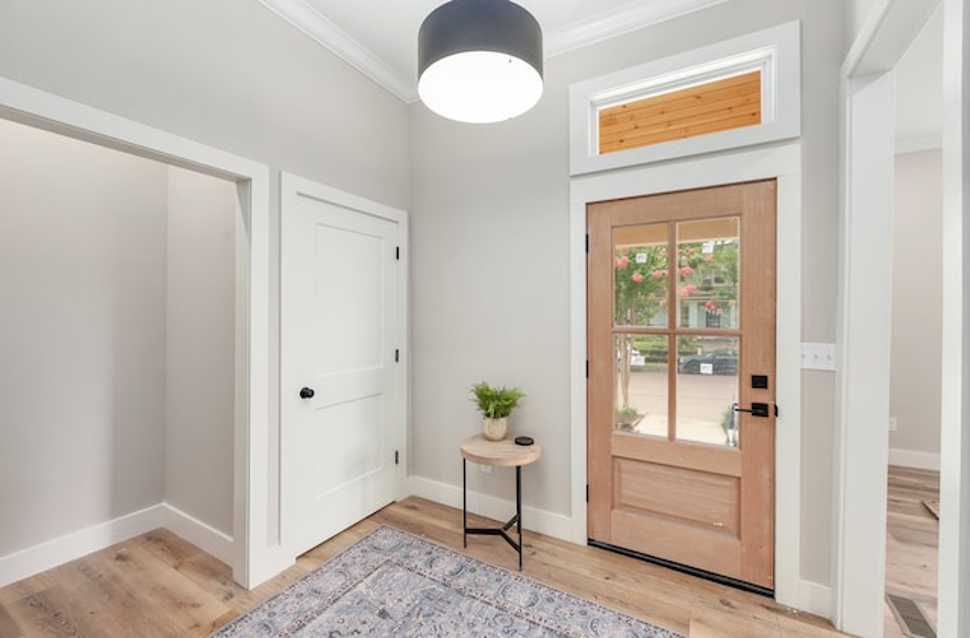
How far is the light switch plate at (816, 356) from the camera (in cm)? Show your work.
Endpoints: (800, 357), (836, 357)
True size ≈ 16.6 cm
Apparent size = 836 − 800 = 36 px
Focal length ≈ 420 px
Depth = focal length × true size ÷ apparent size = 420 × 16.6 ÷ 36 = 193.7 cm
